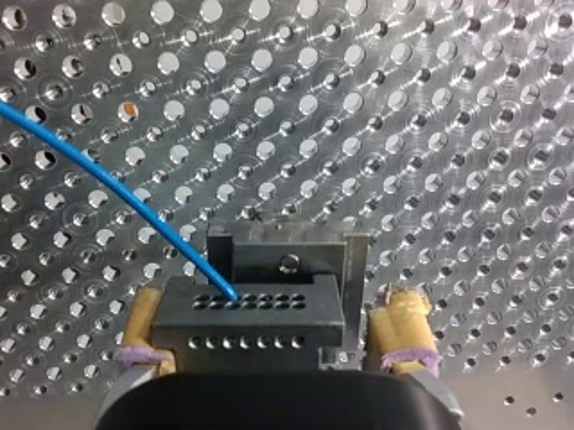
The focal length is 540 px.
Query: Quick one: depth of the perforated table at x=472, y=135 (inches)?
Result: 10.5
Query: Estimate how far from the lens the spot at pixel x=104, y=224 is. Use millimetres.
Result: 266
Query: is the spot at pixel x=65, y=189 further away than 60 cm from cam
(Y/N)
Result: N
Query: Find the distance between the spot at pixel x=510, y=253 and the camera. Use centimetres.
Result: 29.3
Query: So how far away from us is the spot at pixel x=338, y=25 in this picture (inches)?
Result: 9.5
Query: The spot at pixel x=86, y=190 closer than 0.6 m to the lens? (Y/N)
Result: Y
